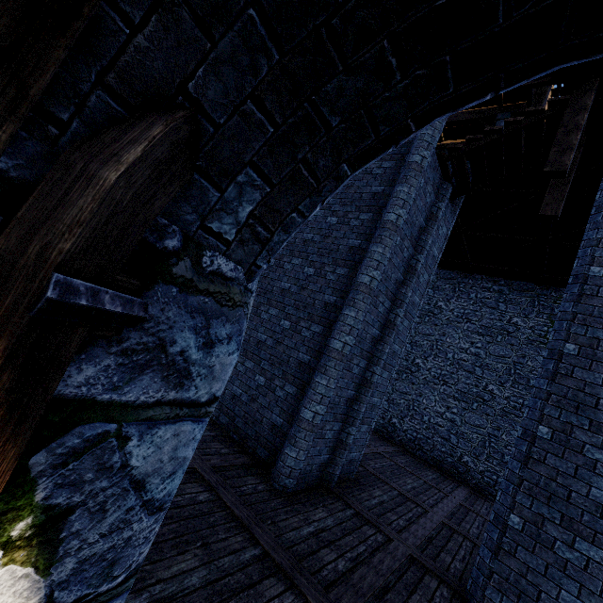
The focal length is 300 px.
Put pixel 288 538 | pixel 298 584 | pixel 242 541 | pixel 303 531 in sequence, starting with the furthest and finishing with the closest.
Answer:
pixel 303 531
pixel 288 538
pixel 242 541
pixel 298 584

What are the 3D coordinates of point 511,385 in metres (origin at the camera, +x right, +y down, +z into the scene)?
(9.58, 3.85, 13.77)

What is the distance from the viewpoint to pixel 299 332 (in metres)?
7.28

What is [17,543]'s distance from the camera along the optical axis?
3.53ft

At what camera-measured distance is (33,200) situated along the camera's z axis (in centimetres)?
85

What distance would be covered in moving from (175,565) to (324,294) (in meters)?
5.37

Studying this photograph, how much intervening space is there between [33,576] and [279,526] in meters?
4.38

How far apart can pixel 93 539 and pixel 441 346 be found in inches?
667

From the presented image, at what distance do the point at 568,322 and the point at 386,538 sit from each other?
17.1 feet

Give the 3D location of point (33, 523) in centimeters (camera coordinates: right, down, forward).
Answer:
(-98, 81, 110)

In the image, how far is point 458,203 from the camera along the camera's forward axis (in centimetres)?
906

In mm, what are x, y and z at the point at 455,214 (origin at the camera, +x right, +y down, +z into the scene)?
(4610, -2608, 9023)

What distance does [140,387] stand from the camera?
1.27 meters

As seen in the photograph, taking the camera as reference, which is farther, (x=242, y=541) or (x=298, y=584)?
(x=242, y=541)

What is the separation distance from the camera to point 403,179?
22.0 ft

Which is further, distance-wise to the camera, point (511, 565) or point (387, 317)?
point (387, 317)

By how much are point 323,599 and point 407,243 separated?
6447 mm

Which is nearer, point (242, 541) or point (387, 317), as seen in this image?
point (242, 541)

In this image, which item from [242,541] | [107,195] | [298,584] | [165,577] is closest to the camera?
[107,195]

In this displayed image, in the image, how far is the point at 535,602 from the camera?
443 centimetres

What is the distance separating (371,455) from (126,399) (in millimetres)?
11739

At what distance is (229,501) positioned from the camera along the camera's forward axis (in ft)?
15.3

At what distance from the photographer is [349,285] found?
696 cm
